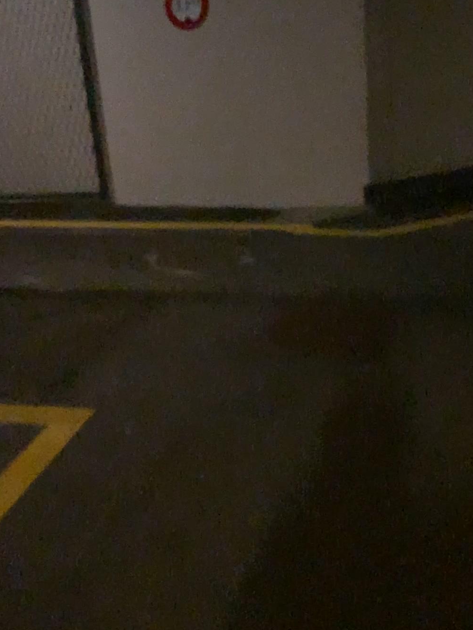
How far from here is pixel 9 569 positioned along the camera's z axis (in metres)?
2.39

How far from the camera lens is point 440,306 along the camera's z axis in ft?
14.1

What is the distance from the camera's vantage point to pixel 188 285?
16.3 ft

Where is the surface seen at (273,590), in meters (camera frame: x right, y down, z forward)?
(0.10, 0.78, 2.20)

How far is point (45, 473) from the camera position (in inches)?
114

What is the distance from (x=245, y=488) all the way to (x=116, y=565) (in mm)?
545

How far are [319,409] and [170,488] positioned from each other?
785 mm

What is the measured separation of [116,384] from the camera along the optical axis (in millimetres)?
3583

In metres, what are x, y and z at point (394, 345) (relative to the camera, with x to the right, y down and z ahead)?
(0.79, 0.15, 3.82)

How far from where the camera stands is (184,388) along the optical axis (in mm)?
3500

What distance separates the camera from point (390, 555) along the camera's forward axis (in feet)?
7.59

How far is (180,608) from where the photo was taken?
216 cm

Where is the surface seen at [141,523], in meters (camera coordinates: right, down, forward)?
(-0.31, 0.69, 2.56)

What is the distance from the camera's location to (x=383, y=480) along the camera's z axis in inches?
106
